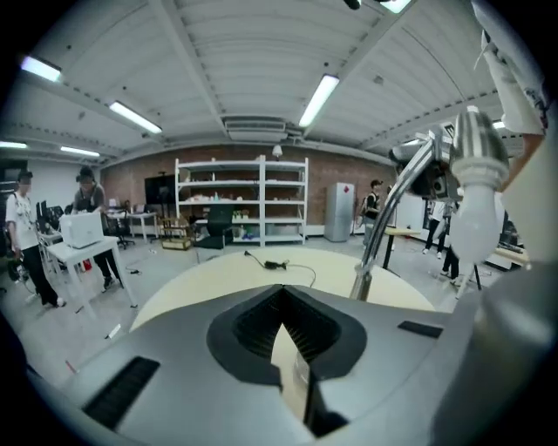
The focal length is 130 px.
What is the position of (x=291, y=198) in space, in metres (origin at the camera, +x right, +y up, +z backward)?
(0.236, 0.557, -3.166)

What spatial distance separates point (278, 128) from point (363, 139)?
250.7cm

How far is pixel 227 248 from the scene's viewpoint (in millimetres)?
2739

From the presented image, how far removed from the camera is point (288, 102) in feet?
6.32

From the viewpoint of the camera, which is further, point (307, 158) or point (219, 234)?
point (307, 158)

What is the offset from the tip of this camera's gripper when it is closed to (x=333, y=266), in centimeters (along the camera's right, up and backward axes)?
(25.0, -17.4, -50.6)

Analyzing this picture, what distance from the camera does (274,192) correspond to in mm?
3414

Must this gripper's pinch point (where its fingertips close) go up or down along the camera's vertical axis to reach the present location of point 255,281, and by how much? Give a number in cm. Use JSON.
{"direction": "down", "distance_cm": 18.7}

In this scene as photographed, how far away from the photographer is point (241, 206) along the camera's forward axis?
3368 millimetres

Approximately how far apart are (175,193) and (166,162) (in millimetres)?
1177

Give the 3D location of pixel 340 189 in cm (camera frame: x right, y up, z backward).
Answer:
(146.0, 78.9, -308.1)

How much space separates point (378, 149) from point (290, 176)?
314.1 centimetres

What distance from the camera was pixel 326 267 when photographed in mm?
600

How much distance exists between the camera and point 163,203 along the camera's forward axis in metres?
2.67

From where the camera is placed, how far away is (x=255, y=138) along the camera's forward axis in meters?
2.93

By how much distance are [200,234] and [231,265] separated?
287.7cm

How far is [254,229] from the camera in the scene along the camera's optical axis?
3.21 meters

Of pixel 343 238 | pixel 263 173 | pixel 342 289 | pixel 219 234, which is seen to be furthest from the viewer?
pixel 343 238

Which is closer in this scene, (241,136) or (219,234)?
(219,234)

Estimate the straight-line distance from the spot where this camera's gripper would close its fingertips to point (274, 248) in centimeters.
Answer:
75.7

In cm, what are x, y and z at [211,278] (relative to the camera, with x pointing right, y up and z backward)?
(-29.3, -24.0, -48.4)

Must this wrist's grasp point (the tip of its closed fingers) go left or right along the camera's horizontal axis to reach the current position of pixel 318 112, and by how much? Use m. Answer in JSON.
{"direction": "right", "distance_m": 0.653}

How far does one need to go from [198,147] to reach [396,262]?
5463 millimetres

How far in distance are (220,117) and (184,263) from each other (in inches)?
110.64

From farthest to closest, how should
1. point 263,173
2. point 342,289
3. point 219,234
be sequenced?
point 263,173
point 219,234
point 342,289

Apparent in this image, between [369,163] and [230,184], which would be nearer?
[230,184]

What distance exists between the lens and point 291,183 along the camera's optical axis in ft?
9.34
